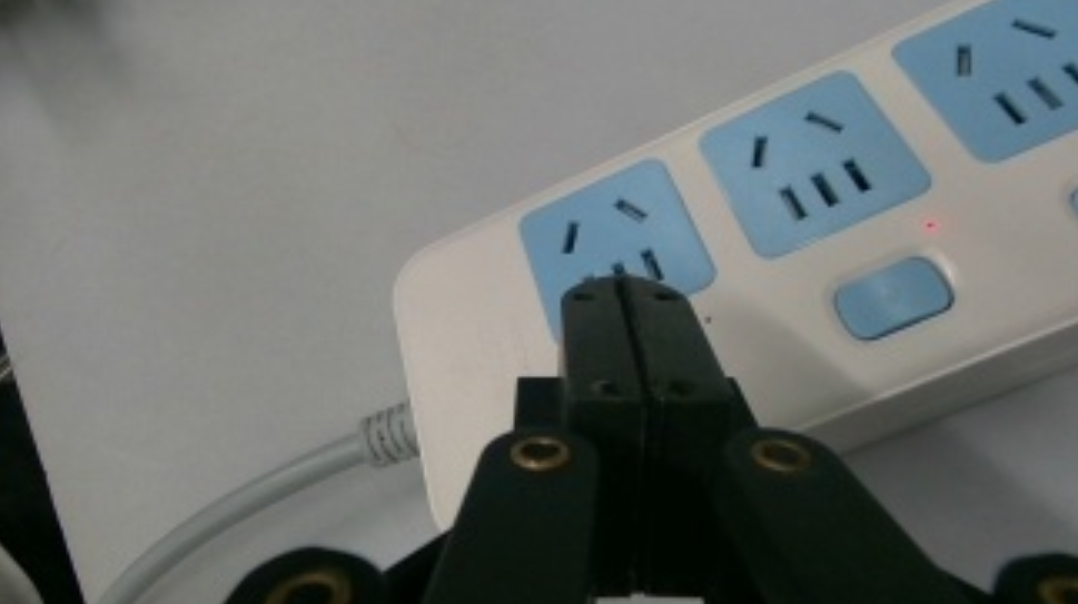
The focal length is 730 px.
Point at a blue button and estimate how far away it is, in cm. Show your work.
Pixel: (899, 295)
Edge pixels: (844, 319), (942, 278)
Apparent size = sqrt((942 - 844)^2 + (319 - 278)^2) = 106 px
Real size ≈ 1.8 cm
Distance from the camera = focal length * real size / apparent size = 730 * 1.8 / 106 = 12.4 cm
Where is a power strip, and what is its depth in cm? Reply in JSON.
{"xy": [952, 211], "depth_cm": 12.6}
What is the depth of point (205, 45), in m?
0.297
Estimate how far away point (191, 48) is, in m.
0.300
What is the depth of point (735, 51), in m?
0.196
